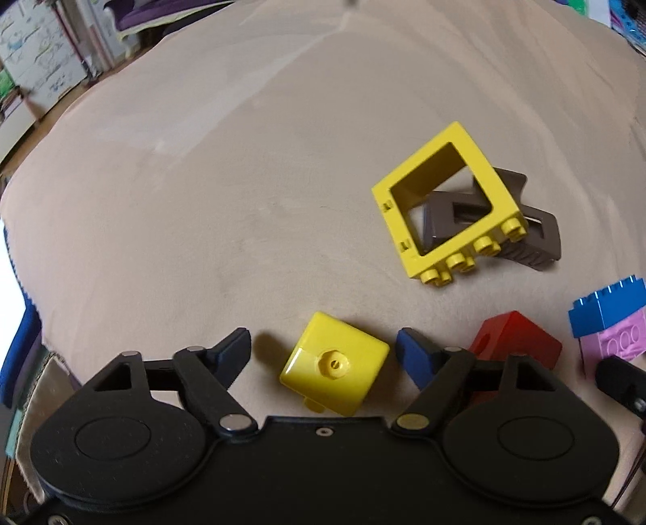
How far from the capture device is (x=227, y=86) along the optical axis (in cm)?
28.9

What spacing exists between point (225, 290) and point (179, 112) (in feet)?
0.78

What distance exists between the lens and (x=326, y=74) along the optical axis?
26.8 cm

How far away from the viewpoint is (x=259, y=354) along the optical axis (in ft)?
0.53

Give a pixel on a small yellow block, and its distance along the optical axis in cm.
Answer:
(335, 363), 12.9 cm

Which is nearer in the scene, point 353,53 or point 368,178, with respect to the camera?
point 368,178

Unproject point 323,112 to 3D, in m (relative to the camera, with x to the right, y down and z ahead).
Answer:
(-0.002, -0.130, 0.238)

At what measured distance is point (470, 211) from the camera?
0.15 m

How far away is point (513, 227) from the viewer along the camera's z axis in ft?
0.36

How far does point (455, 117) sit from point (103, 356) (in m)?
0.35

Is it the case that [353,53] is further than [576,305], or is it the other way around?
[353,53]

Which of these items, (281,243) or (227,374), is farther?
(281,243)

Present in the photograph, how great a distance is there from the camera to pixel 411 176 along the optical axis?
15.3 cm

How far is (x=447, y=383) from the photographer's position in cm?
7.5

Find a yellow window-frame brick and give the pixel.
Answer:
(447, 201)

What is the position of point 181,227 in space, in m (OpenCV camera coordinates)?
(-0.106, -0.027, 0.204)

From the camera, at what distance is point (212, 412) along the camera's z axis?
2.45 inches

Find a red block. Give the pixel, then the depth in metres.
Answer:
(517, 343), 0.113 metres

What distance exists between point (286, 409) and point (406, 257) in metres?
0.10

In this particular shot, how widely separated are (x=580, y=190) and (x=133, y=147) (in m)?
0.44
